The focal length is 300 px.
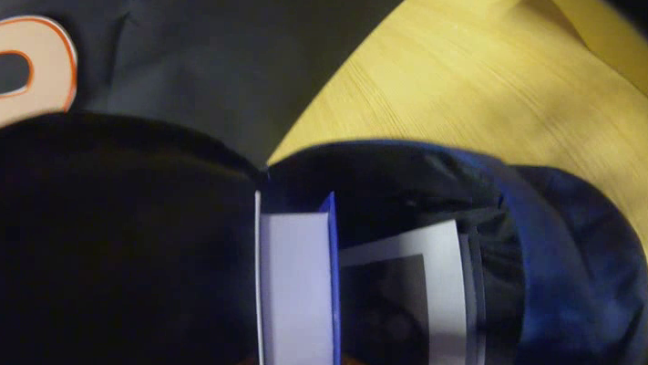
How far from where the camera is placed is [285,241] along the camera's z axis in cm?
13.3

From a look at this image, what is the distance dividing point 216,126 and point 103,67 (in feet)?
0.655

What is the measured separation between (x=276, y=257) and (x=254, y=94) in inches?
13.76

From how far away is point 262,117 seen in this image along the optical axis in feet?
1.463

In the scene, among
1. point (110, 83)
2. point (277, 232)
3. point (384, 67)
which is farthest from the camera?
point (384, 67)

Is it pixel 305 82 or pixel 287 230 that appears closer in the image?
pixel 287 230

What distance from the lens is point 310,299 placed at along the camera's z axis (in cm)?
12.2

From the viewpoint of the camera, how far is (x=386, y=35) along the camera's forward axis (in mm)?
385

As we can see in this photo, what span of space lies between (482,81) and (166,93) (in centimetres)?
37.2

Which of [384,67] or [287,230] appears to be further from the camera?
[384,67]

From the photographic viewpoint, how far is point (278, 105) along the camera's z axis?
447 mm

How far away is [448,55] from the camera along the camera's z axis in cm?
28.8

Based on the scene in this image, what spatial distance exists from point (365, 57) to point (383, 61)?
4.8cm

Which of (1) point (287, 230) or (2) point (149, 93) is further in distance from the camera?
(2) point (149, 93)

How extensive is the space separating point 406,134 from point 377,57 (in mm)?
166

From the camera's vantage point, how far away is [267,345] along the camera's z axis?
0.108 meters

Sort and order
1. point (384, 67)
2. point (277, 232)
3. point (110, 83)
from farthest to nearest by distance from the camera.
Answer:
point (384, 67) > point (110, 83) > point (277, 232)

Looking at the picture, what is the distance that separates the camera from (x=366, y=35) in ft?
1.395

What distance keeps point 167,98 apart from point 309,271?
34.4 centimetres

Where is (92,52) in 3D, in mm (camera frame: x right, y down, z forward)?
(-269, -210, 245)

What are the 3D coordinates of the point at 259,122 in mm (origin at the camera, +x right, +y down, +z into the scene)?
(-99, -111, 453)

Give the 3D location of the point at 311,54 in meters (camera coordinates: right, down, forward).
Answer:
(-0.012, -0.227, 0.413)

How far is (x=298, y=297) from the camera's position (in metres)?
0.121
